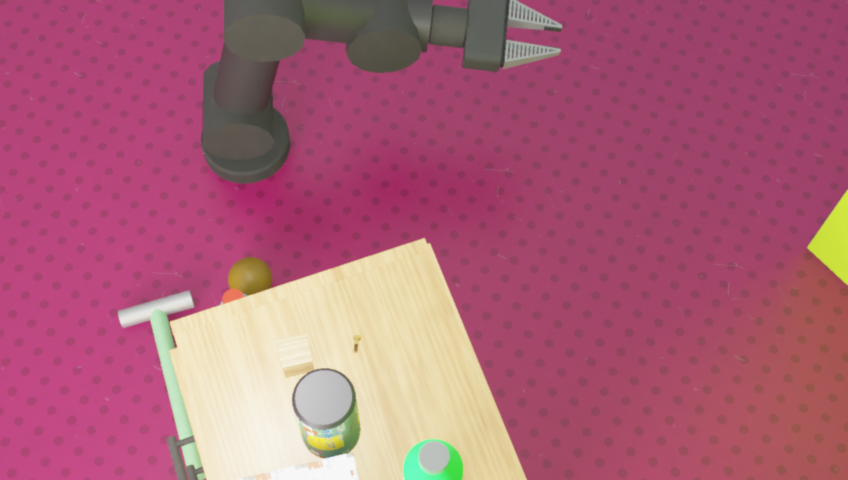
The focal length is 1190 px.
Can you tell me which is farther away, the can at pixel (327,412) or point (166,352)? point (166,352)
What's the depth to the bottle at pixel (433,461) in meters? Digits only. 1.15
In this photo, does the block at pixel (295,355) lie less than 0.95 meters from the point the shot was taken from? Write 1 for yes and 0 for no. 0
From this vantage point, how far off is point (263,277) in meters? Digits only. 1.77
I need to know if point (528,78) is closer than 4 meters to the camera. Write 1 for yes and 0 for no. 1
How far is the ball at pixel (250,276) from me, looking through this camera in meters? Digits only. 1.76
Let me know whether point (70,277) is farther from the camera than 3 meters. Write 1 for yes and 0 for no. 0
Measure how far the bottle at pixel (433,461) and the ball at pixel (250,276) are from each other. [meters] Digits only. 0.69
